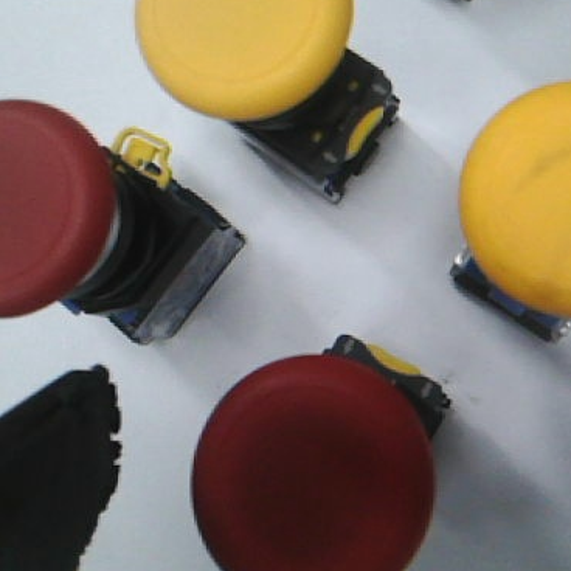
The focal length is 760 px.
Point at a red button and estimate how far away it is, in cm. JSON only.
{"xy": [314, 456], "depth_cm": 11.8}
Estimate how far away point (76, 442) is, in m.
0.092
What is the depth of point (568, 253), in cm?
11.7
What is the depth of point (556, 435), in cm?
18.4
